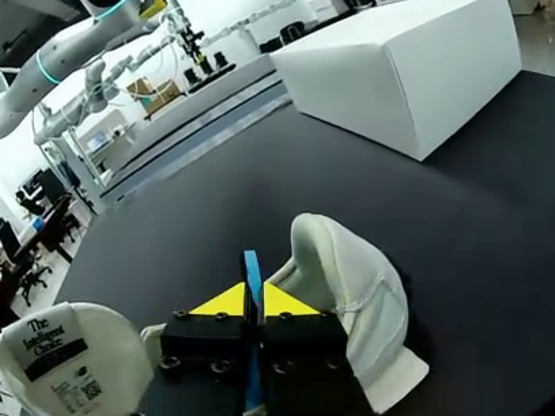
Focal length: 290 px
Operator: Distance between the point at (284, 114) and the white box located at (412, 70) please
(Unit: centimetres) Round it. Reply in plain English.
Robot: The estimated distance from the white box located at (412, 70) to the point at (284, 114) is 42 centimeters.
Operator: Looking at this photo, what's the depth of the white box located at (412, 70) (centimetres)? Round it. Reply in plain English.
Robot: In camera coordinates, the white box located at (412, 70) has a depth of 24 centimeters.
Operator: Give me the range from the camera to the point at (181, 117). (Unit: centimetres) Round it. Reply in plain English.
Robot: The distance between the lens and the point at (181, 117) is 147 centimeters.
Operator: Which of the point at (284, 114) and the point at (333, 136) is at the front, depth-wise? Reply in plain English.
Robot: Measured from the camera, the closer of the point at (284, 114) and the point at (333, 136) is the point at (333, 136).
